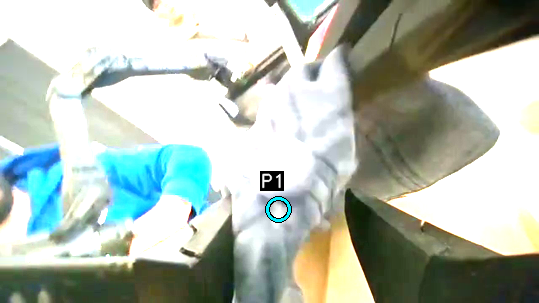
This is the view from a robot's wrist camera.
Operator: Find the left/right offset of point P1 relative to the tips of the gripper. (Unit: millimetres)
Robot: 9 millimetres to the left
